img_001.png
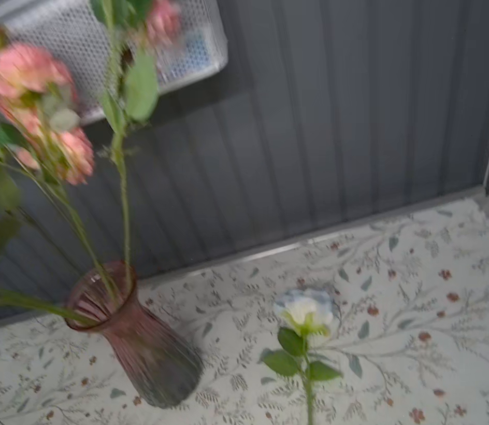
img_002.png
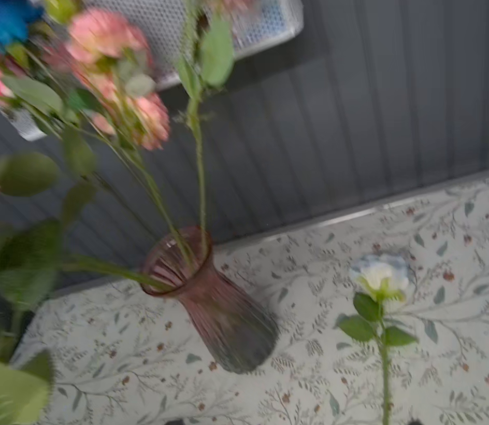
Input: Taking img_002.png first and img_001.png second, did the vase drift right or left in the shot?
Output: Left
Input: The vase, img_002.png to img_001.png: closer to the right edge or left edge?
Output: Left edge
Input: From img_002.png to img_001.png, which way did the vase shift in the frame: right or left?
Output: Left
